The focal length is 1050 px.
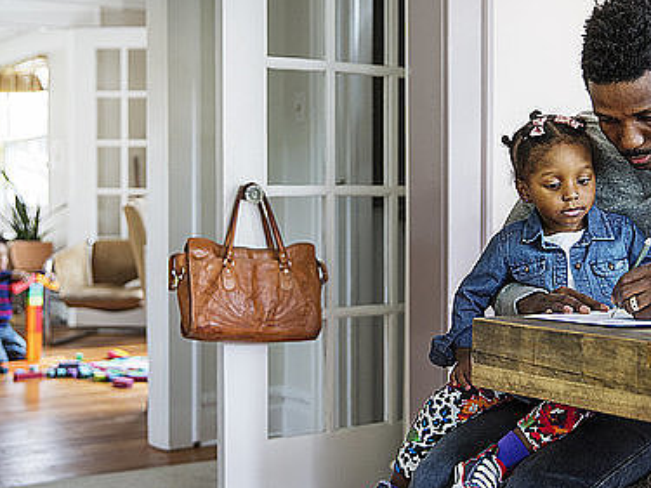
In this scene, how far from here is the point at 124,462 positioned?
151 inches

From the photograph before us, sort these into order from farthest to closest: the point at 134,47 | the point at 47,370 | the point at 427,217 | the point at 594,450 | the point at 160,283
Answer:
the point at 134,47 > the point at 47,370 > the point at 160,283 > the point at 427,217 > the point at 594,450

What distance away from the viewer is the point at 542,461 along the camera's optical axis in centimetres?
168

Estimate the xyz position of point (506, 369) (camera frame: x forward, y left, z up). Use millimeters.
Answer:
(1578, -274, -190)

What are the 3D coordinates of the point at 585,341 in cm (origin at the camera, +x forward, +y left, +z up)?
(143, -36, -13)

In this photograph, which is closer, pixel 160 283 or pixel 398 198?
pixel 398 198

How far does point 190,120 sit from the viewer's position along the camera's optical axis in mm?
4056

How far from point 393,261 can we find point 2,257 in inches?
152

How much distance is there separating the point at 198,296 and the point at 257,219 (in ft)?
0.99

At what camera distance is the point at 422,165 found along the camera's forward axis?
2814 millimetres

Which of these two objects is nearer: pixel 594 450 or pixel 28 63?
pixel 594 450

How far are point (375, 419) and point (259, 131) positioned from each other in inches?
35.6

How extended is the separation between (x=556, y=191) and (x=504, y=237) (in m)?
0.14

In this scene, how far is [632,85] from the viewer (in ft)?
6.09

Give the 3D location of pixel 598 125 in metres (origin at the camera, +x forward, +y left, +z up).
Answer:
(2.18, -0.57, 0.25)

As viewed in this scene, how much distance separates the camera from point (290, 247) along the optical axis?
2.74 m

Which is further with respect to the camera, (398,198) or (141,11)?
(141,11)

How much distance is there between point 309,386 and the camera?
2.96 metres

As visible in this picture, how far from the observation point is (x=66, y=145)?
26.9 feet

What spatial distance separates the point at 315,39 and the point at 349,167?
38 centimetres

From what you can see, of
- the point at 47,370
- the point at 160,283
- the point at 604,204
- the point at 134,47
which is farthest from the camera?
the point at 134,47

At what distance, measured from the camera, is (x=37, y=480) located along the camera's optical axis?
11.9 feet

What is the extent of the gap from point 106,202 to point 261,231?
18.1ft
